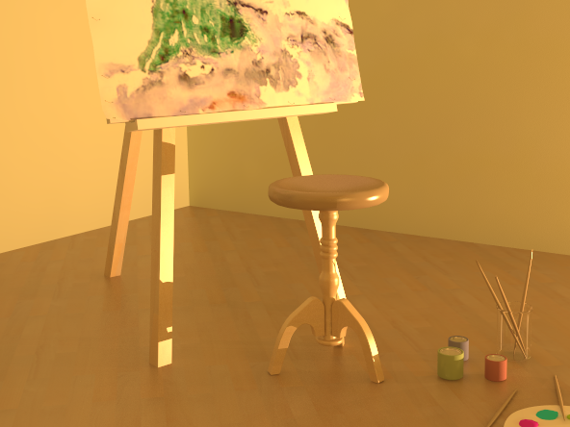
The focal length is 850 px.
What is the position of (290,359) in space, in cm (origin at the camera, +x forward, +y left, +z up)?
(263, -2, -44)

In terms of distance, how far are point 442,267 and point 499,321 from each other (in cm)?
104

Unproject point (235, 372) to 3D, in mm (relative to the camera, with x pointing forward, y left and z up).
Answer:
(2530, 146, -465)

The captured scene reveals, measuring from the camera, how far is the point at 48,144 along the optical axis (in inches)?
163

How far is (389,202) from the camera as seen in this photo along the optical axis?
168 inches

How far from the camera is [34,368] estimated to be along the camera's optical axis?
257 centimetres

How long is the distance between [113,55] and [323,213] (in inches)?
30.1

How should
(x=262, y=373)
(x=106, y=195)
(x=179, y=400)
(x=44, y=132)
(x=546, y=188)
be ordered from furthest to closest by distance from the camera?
(x=106, y=195) > (x=44, y=132) > (x=546, y=188) > (x=262, y=373) > (x=179, y=400)

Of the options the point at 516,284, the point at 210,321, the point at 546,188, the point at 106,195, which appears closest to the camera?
the point at 210,321

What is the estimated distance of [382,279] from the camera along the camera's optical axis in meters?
3.47

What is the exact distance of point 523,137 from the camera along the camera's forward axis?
3.82 m

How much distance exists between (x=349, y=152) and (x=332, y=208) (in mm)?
2071

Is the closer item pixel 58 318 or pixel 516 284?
pixel 58 318

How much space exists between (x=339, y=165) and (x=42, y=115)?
1.50m

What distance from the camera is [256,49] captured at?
2.79 m

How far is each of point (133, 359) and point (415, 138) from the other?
201cm

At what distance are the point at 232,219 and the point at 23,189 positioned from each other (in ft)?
3.74

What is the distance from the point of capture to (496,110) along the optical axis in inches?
152

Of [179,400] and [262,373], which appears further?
[262,373]

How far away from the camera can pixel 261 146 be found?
4.66 metres

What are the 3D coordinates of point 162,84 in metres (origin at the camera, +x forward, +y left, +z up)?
(2.55, 0.37, 0.39)

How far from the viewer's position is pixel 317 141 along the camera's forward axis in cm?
445

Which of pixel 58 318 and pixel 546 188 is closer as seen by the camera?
pixel 58 318
